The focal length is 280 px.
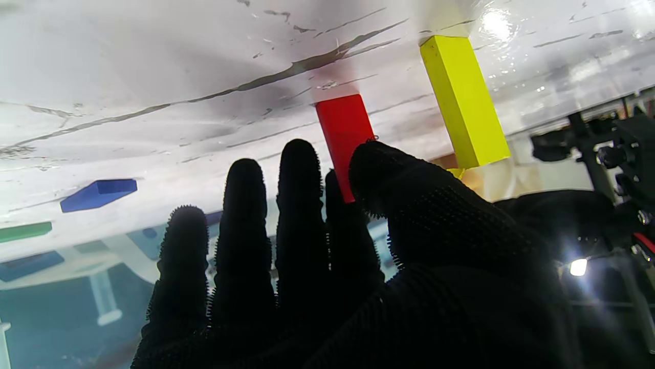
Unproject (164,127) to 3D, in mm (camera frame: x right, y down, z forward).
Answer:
(-56, -20, 101)

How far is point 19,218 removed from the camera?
16.1cm

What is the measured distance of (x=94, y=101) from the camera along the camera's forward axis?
0.238 feet

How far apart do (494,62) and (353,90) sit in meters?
0.077

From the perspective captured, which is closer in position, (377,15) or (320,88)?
(377,15)

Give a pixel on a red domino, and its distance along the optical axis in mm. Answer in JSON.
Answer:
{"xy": [342, 131], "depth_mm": 106}

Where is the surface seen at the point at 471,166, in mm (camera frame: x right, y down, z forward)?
(49, -6, 90)

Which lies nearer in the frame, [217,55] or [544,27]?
[217,55]

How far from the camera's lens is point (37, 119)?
0.238 ft

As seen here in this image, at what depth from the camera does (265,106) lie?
0.109 meters

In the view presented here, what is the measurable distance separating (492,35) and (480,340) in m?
0.109

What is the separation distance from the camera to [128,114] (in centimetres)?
8.4

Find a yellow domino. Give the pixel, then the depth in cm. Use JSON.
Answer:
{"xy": [463, 100], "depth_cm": 9.1}

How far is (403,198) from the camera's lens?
0.061m

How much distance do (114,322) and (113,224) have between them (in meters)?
0.367

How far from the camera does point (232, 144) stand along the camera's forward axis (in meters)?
0.144

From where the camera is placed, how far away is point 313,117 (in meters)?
0.141

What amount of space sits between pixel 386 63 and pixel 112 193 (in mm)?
146
